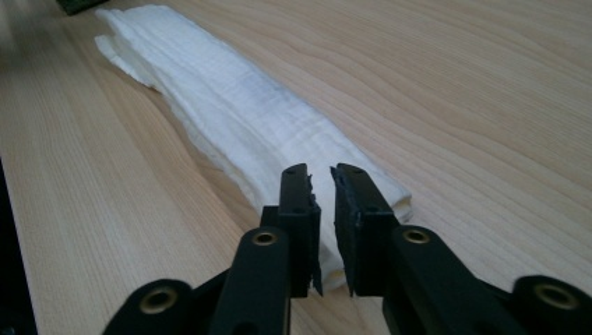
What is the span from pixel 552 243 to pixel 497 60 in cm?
13.8

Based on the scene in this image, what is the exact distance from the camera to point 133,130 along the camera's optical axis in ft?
0.714

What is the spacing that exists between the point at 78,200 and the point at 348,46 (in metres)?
0.221

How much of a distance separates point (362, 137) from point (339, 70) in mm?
69

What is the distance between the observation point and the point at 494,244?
0.462 ft

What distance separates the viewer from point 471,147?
0.175 metres

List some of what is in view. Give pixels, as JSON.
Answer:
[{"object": "cloth", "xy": [238, 110]}]

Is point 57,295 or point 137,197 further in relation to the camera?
point 137,197

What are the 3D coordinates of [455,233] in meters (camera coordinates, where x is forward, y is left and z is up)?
(0.146, -0.077, -0.032)

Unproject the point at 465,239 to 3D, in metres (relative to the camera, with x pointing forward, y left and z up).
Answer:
(0.144, -0.081, -0.034)

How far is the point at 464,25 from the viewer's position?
244 millimetres

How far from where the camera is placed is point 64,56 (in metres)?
0.294

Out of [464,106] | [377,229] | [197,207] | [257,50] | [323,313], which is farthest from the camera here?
[257,50]

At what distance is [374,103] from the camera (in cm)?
20.4

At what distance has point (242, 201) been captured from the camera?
0.171 meters

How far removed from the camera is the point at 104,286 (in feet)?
0.496

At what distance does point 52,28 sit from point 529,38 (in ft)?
1.513

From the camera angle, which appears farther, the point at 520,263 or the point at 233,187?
the point at 233,187
